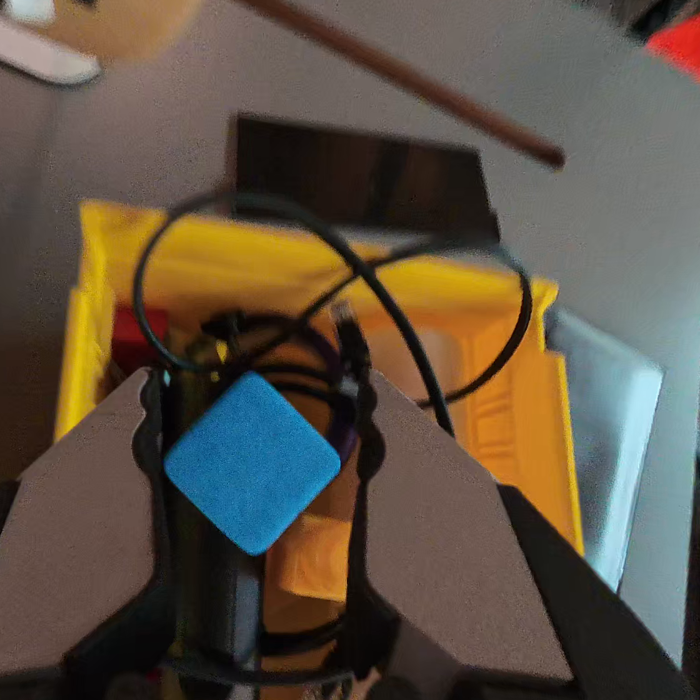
**How far into the scene is pixel (580, 442), counting from the camera (cm)?**
around 36.7cm

**How far into the scene is pixel (660, 18), counting from the camera (cm)?**
around 65.4cm

**How far into the scene is pixel (615, 169), counting from the camera (cm)?**
around 48.3cm

**How far into the scene is pixel (698, 21), counting from the camera (cm)?**
around 140.4cm

**How far into the scene is pixel (444, 51), counting from the camera (cm)?**
around 44.3cm

**How far into the scene is pixel (412, 479), counting from the camera (cm)?**
around 9.4cm

**What's the camera depth reading for pixel (171, 532) (cm)?**
around 18.8cm

